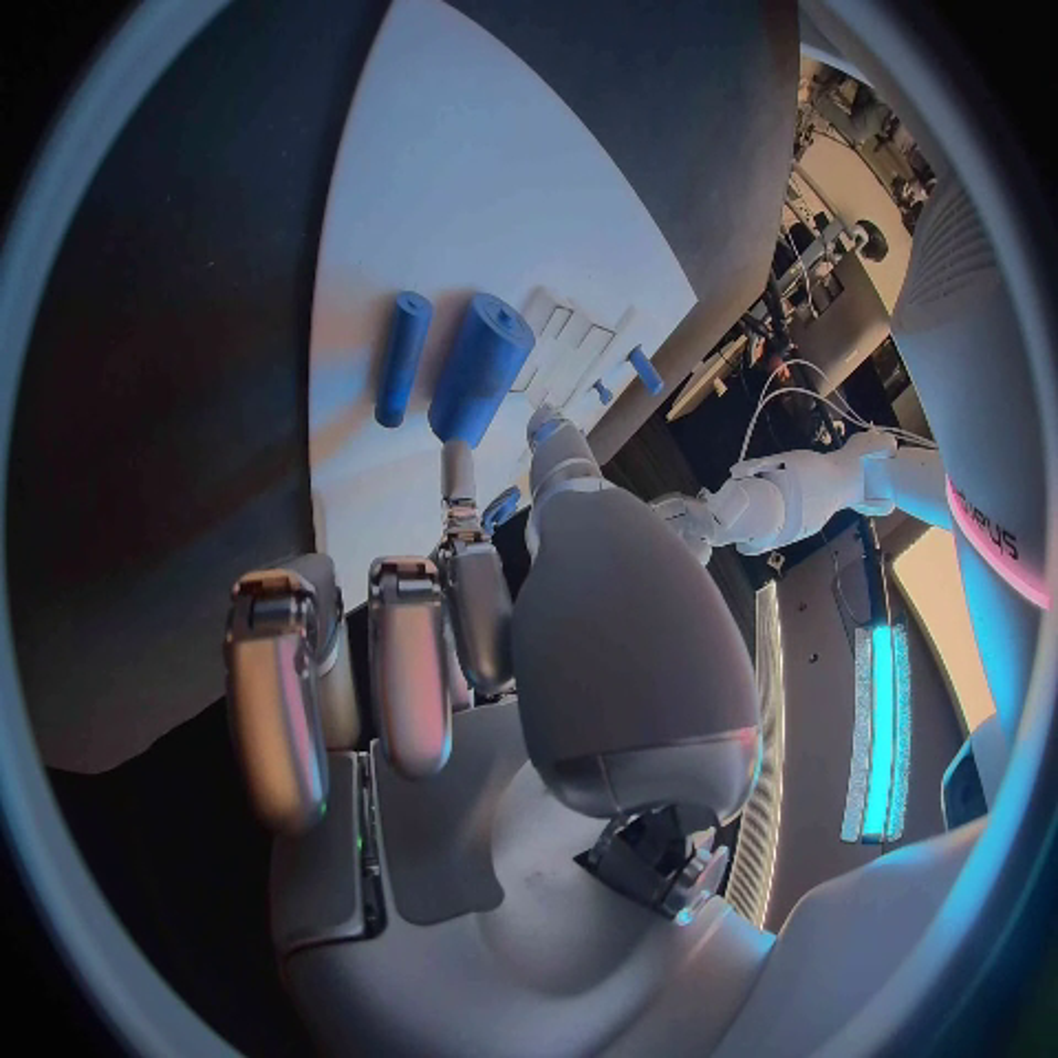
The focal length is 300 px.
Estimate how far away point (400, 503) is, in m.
0.214
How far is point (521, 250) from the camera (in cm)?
10.9
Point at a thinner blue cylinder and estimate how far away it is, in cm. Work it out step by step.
Pixel: (404, 355)
Endpoints: (387, 427), (416, 293)
Apparent size = √((416 − 387)² + (427 − 293)²) = 137 px
Physical size ≈ 4.8 cm
Distance from the camera = focal length × physical size ÷ apparent size = 300 × 4.8 ÷ 137 = 10.5 cm
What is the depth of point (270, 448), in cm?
10.1
